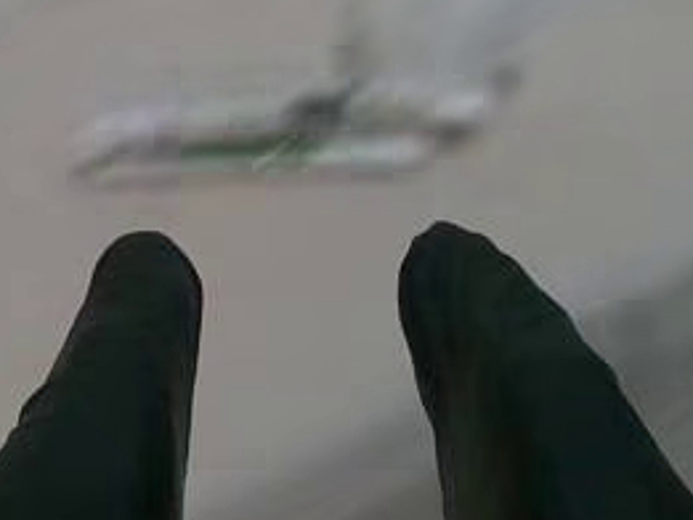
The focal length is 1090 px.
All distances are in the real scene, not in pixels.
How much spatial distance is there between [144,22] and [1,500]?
440 mm

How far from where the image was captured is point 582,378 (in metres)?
0.081

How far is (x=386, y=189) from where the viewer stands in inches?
17.68

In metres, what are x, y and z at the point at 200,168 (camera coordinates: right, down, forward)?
(-0.061, -0.038, 0.448)

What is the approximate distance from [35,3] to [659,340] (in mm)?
312

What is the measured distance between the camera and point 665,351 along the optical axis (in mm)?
472

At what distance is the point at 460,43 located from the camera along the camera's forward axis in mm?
459

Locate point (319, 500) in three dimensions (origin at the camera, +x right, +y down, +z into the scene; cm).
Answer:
(-1.1, 9.0, 42.0)

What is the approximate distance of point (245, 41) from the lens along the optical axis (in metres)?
0.479

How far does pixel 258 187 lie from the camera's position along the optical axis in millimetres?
446

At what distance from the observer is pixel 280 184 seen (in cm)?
44.7

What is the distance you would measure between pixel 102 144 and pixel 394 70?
127 millimetres

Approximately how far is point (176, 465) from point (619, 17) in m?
0.461

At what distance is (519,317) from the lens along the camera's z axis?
0.088 meters

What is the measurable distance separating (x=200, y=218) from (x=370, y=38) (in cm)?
11.2

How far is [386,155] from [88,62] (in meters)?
0.140

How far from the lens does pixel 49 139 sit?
451mm

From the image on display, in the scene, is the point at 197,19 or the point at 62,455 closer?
the point at 62,455

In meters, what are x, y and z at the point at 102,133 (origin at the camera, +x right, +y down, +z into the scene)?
(-0.104, -0.054, 0.450)
